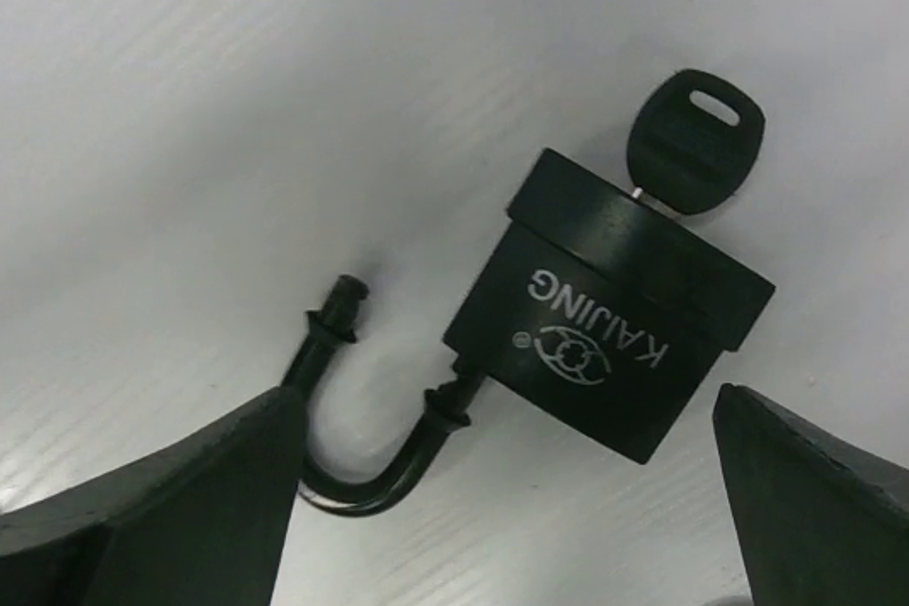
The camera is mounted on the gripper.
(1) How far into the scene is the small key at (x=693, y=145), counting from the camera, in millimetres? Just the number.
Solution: 153
